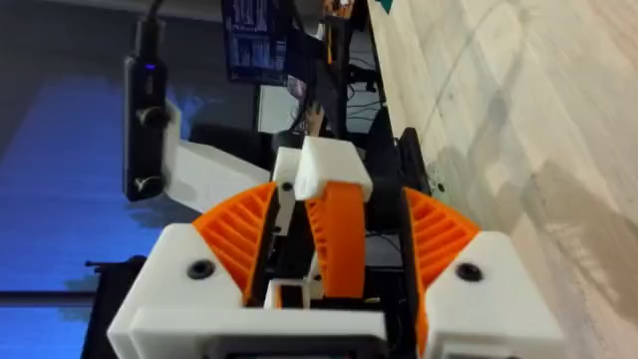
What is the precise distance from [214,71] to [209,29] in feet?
1.463

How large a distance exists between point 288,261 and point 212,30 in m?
3.368

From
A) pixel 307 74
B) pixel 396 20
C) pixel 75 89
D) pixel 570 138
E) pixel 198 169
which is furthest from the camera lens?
pixel 75 89

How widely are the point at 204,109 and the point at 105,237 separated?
1190 mm

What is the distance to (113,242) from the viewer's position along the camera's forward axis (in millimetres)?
2320

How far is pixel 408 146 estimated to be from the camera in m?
0.479

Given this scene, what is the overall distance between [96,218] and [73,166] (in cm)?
41.9

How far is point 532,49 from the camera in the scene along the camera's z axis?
0.279 metres

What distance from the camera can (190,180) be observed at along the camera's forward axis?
0.294 meters

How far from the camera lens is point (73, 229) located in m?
2.293

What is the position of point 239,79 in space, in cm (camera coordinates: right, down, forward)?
(-55.1, -62.6, 240.4)

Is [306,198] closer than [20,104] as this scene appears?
Yes

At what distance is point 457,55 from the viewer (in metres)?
0.391

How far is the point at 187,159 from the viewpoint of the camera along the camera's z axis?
0.289m

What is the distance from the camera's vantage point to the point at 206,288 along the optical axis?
13.4 cm

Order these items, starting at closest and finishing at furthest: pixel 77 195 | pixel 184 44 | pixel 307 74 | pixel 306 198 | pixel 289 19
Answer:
pixel 306 198, pixel 289 19, pixel 307 74, pixel 77 195, pixel 184 44

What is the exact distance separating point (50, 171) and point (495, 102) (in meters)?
2.861

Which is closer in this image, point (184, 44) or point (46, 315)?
point (46, 315)

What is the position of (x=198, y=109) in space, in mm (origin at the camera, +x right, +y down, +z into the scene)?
(-992, -518, 2909)

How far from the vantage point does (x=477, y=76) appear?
13.79 inches

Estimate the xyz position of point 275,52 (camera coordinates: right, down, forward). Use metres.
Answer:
(-0.290, -0.742, 2.220)

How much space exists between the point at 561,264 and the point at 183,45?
335.8cm

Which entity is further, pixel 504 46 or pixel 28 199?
pixel 28 199
